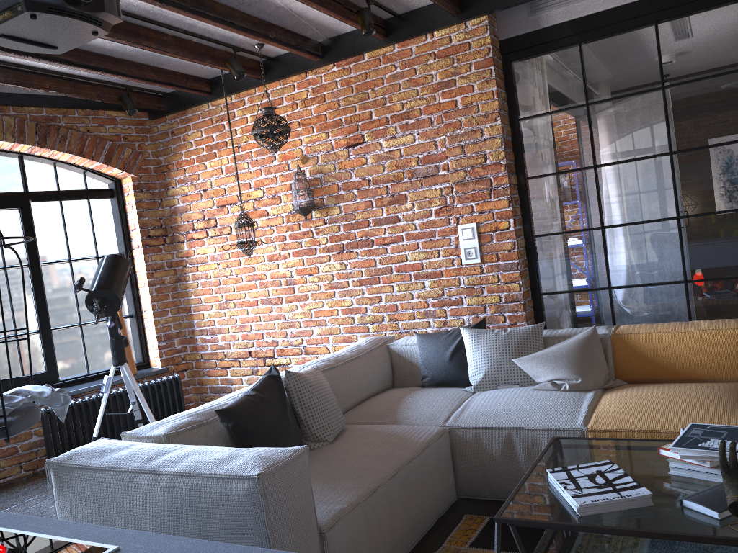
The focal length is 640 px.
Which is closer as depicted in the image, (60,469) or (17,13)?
(17,13)

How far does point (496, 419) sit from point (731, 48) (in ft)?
7.89

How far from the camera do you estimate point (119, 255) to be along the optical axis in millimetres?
4433

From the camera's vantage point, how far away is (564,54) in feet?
12.8

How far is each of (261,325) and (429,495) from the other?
8.42 feet

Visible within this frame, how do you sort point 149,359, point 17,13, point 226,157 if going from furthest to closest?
1. point 149,359
2. point 226,157
3. point 17,13

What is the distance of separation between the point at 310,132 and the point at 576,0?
1933 millimetres

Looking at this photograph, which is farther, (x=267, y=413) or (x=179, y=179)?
(x=179, y=179)

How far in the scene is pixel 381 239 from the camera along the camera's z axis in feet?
14.5

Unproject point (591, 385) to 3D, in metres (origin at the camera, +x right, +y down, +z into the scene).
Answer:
(1.11, 0.52, 3.18)

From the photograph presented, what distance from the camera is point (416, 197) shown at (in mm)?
4253

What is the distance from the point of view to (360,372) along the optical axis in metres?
3.73

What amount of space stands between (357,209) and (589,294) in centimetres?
165

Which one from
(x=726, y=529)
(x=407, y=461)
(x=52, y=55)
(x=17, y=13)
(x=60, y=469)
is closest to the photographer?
(x=726, y=529)

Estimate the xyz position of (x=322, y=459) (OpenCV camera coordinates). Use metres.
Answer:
(-0.20, 0.76, 2.71)

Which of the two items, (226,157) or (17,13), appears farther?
(226,157)

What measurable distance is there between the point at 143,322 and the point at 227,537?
3.81 meters

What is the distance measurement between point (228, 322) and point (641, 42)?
3.54 m

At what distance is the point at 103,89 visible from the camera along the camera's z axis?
4.69 meters

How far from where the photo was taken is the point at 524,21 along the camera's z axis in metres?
3.96

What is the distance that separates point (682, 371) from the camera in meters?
3.24

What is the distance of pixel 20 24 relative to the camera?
2.16 meters

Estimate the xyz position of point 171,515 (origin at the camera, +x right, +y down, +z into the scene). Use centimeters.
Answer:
(-63, 75, 203)
